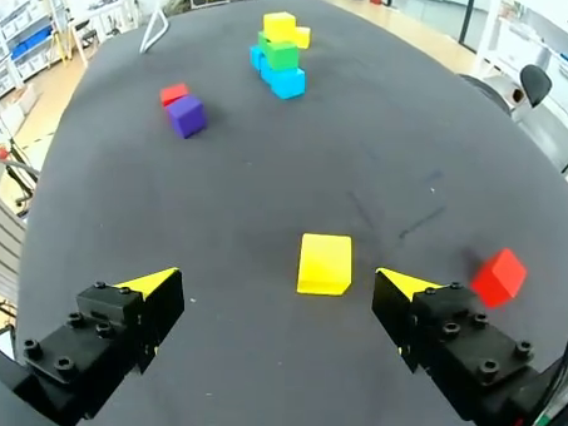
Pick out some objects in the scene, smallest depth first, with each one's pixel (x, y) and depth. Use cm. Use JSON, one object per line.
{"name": "yellow cube", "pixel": [409, 286], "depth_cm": 8.0}
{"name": "yellow cube", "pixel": [325, 259], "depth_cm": 14.8}
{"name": "purple cube", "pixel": [187, 115], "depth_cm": 25.0}
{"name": "red cube", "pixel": [169, 94], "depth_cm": 27.0}
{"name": "yellow cube", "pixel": [277, 26], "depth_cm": 27.6}
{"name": "green cube", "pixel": [281, 57], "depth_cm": 28.3}
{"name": "blue cube", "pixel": [289, 84], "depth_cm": 29.6}
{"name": "yellow cube", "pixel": [302, 34], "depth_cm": 39.7}

